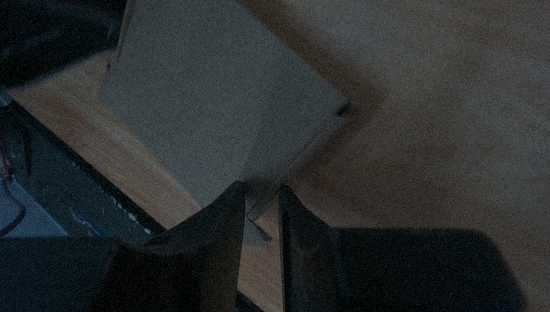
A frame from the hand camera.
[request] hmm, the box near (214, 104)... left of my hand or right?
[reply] left
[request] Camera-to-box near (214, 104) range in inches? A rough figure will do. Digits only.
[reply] 6
